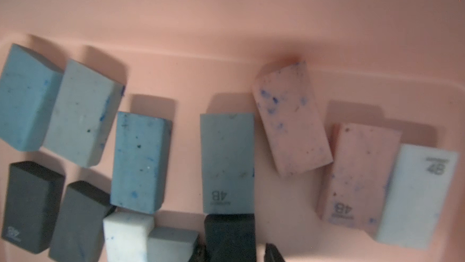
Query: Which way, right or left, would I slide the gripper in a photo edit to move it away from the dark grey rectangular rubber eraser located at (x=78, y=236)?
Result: Right.
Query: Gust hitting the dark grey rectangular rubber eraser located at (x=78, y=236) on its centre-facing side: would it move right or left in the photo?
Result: Left.
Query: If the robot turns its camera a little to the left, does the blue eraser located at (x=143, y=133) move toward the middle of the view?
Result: Yes.
